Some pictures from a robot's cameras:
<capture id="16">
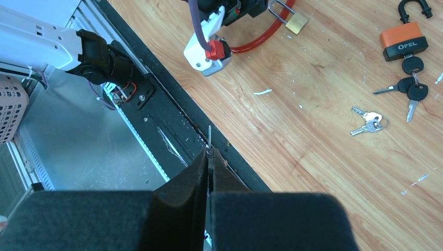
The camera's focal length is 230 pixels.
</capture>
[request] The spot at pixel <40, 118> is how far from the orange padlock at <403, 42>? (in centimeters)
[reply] 92.2 cm
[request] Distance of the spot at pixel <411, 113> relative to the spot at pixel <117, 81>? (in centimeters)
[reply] 54.7 cm
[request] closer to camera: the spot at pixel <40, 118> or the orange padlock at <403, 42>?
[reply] The orange padlock at <403, 42>
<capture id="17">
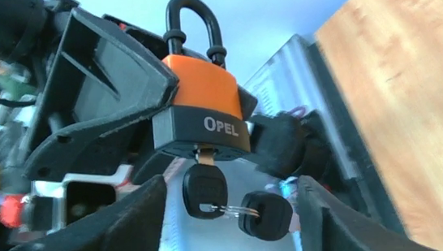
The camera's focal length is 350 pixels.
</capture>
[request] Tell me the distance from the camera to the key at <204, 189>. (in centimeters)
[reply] 14.6 cm
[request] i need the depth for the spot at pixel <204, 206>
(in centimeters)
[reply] 14.3 cm
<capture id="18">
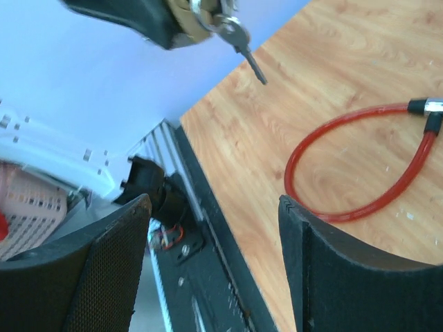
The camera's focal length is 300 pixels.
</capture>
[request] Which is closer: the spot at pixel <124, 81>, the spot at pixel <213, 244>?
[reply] The spot at pixel <213, 244>
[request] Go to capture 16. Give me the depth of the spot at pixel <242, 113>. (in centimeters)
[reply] 42.4 cm
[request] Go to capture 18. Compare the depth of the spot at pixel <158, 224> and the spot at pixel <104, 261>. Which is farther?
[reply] The spot at pixel <158, 224>
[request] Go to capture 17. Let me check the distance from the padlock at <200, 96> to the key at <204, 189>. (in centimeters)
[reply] 3.9 cm
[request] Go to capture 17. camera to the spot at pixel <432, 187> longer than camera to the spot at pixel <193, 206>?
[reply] Yes
